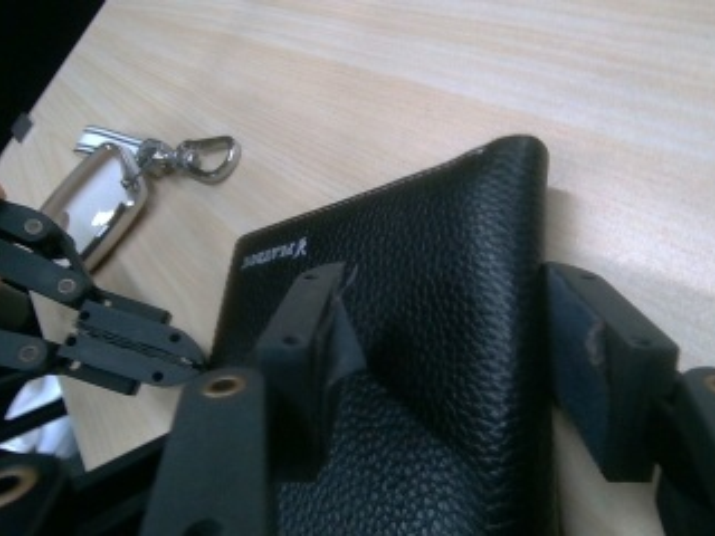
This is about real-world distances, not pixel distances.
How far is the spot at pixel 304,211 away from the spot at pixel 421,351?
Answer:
Approx. 3.4 inches
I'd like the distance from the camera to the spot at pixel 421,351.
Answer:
Approx. 4.4 inches
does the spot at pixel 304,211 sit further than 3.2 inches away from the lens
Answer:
Yes
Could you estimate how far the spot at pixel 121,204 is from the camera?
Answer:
Approx. 9.7 inches
